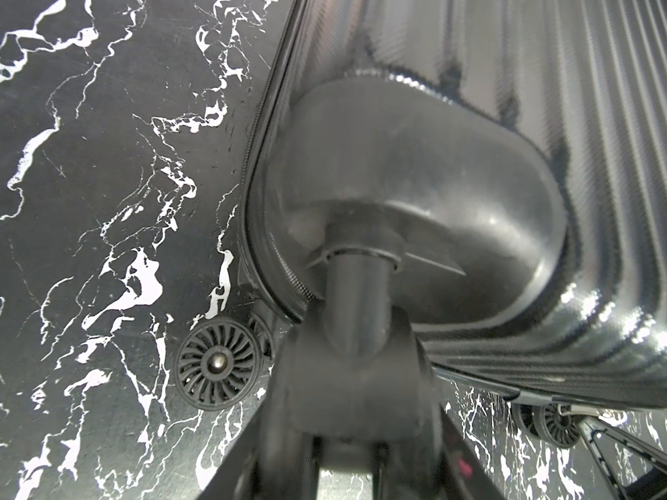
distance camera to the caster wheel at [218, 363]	0.228 m.
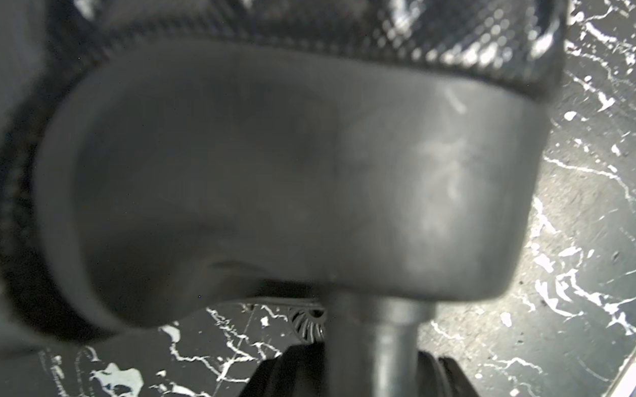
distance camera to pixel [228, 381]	0.266 m.
